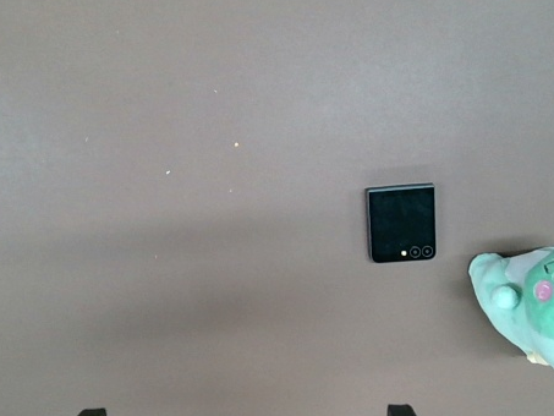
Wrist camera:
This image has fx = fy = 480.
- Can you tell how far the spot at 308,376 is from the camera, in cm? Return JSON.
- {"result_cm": 55.2}
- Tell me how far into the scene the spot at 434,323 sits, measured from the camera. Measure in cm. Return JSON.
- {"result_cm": 53.6}
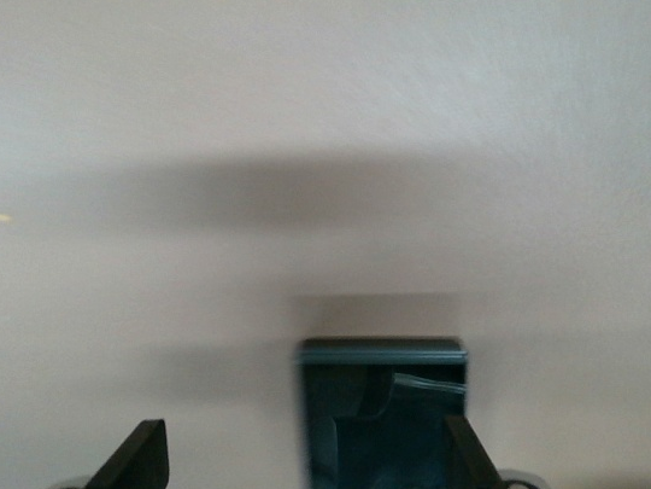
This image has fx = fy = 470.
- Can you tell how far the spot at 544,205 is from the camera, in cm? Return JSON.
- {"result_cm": 19.3}
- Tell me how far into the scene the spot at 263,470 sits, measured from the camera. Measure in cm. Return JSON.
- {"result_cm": 23.5}
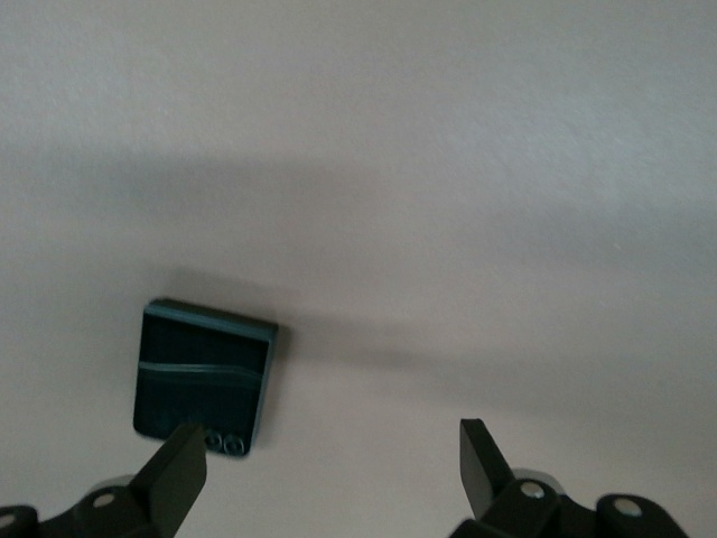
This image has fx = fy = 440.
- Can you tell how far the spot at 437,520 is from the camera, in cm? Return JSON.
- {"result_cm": 27.3}
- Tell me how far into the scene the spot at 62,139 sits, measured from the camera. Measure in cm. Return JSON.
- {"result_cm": 22.2}
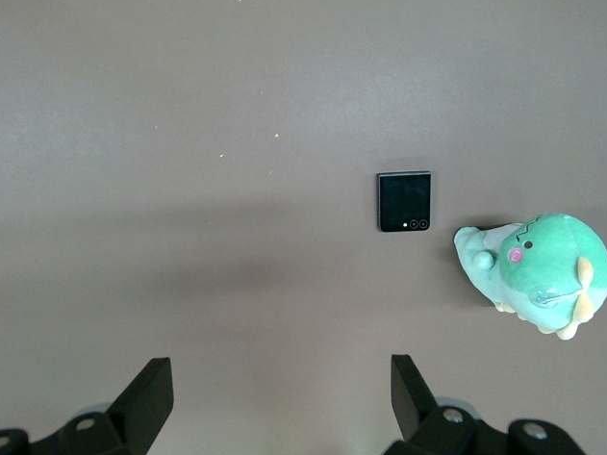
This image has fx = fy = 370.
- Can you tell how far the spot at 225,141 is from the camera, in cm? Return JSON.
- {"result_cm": 52.0}
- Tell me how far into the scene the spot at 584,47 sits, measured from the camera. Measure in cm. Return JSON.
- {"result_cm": 48.2}
